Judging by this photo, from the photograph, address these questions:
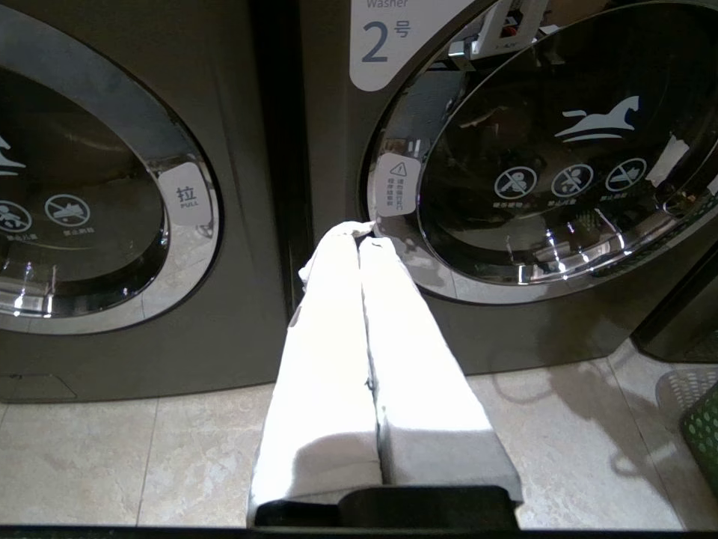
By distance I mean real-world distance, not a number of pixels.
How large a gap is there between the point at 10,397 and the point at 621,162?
46.09 inches

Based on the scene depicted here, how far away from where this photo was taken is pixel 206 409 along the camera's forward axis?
102.5 centimetres

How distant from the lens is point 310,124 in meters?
0.571

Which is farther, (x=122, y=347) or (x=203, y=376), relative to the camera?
(x=203, y=376)

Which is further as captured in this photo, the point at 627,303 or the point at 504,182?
the point at 627,303

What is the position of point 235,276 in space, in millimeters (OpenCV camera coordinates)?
(-197, 10, 755)

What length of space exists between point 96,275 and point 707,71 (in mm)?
818

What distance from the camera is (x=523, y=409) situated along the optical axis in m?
1.068

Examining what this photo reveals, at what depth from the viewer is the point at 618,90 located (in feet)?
1.907

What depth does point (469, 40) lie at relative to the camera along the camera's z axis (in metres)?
0.494

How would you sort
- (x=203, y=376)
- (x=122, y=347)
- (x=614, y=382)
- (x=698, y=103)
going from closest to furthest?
(x=698, y=103), (x=122, y=347), (x=203, y=376), (x=614, y=382)

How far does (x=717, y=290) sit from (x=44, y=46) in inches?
43.51

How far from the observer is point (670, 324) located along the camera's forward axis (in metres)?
1.057

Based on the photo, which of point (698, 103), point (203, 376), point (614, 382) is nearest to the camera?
point (698, 103)

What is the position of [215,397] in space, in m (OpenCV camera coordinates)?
(-0.315, 0.278, 1.043)

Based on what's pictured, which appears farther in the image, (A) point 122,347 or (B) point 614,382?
(B) point 614,382

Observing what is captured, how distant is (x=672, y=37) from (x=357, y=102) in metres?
0.326

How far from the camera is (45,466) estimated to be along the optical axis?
934 mm

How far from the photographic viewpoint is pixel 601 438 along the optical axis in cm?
103.9

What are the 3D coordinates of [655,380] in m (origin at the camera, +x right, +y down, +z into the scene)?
(0.632, 0.240, 1.125)

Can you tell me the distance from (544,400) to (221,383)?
684 millimetres

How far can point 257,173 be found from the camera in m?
0.618

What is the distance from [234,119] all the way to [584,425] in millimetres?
923
